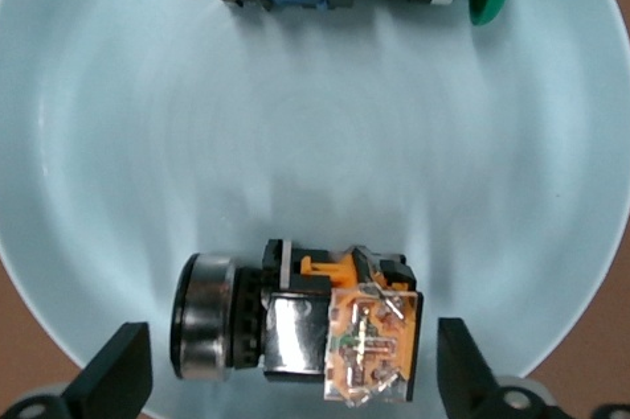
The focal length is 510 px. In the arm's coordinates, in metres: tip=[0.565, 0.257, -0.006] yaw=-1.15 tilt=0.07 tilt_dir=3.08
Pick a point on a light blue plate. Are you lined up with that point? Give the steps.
Light blue plate: pixel (158, 123)
Going straight down, the gripper lands at: (296, 332)
Error right in the picture ≈ -0.041 m
Error up in the picture ≈ 0.069 m
Picture right, in the arm's axes = (cos(yaw), sin(yaw)) = (cos(-1.15), sin(-1.15)) = (0.408, -0.913)
Picture up, in the arm's axes = (-sin(yaw), cos(yaw)) = (0.913, 0.408)
Move = error right × picture right + error up × picture up = -0.041 × (0.408, -0.913) + 0.069 × (0.913, 0.408) = (0.046, 0.066) m
New position = tip + move = (0.565, 0.257) + (0.046, 0.066) = (0.611, 0.323) m
Distance to move = √(0.046² + 0.066²) = 0.080 m
Lined up (within 0.02 m)? 0.080 ≥ 0.02, so no
